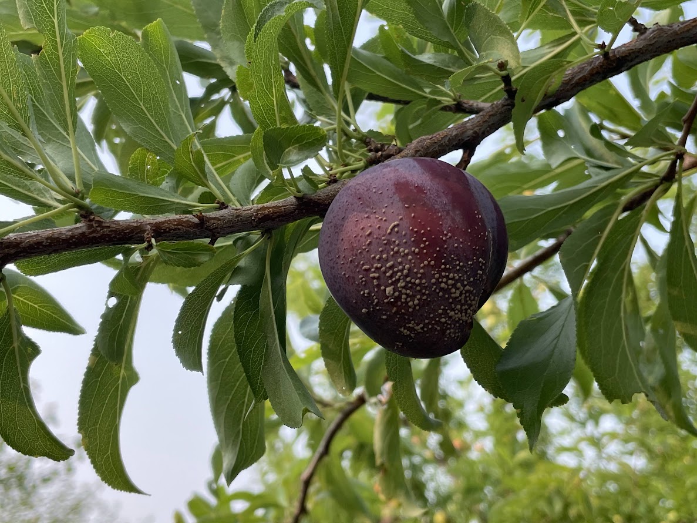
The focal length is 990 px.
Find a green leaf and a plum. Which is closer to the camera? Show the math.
Green leaf: pixel (111, 385), depth ≈ 31.0 cm
Plum: pixel (414, 253), depth ≈ 24.6 cm
Compare the depths: 24.6 < 31.0
Closer to the camera: plum
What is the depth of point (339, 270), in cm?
25.7
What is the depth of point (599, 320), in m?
0.344
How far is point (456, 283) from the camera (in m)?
0.248
